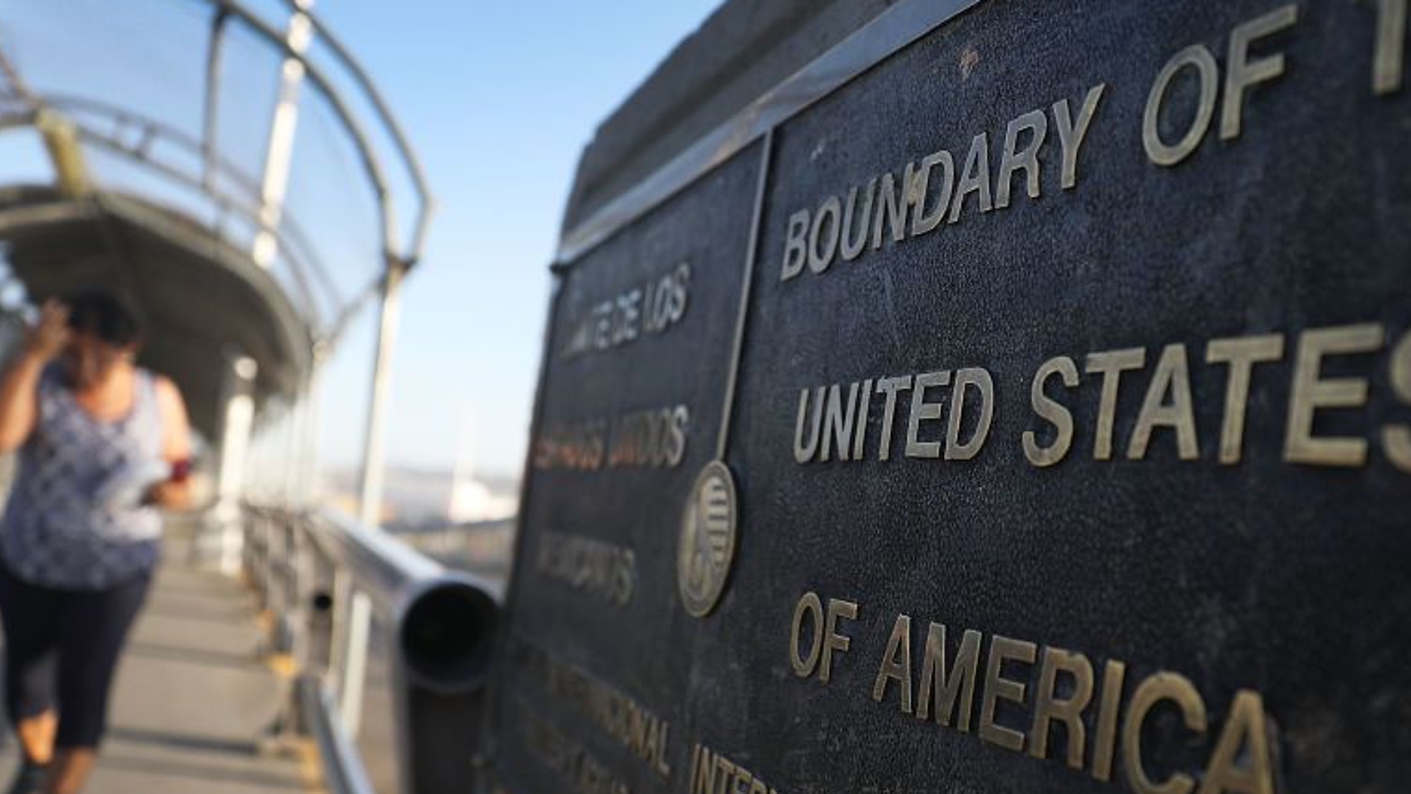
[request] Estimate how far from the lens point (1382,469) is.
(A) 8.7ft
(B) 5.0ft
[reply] B
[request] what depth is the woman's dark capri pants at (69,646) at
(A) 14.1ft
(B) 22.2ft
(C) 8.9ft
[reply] A
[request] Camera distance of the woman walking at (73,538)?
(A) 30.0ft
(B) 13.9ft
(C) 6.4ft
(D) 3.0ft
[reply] B
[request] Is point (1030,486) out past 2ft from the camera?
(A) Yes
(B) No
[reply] A
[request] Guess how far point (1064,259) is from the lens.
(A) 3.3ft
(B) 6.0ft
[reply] B
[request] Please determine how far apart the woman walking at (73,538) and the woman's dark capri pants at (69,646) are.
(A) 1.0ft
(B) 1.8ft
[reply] A
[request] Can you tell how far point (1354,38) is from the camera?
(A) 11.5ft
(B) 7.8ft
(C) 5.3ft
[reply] C
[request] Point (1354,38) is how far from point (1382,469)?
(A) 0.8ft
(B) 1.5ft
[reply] B
